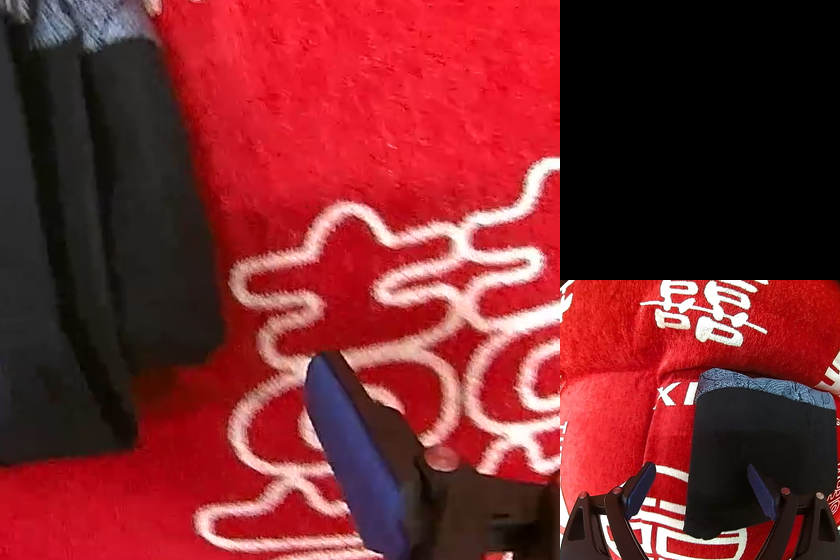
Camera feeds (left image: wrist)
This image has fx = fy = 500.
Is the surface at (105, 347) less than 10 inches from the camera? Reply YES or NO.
YES.
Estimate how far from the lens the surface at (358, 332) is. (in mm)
Along the camera's viewing axis, the surface at (358, 332) is 187 millimeters out.
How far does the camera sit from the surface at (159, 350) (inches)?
Measured from the camera, the surface at (159, 350) is 6.8 inches away.
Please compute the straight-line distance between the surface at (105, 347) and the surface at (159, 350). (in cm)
Measured in 3D, the distance from the surface at (105, 347) to the surface at (159, 350) is 2.0 centimeters.
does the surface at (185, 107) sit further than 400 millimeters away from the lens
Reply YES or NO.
NO.
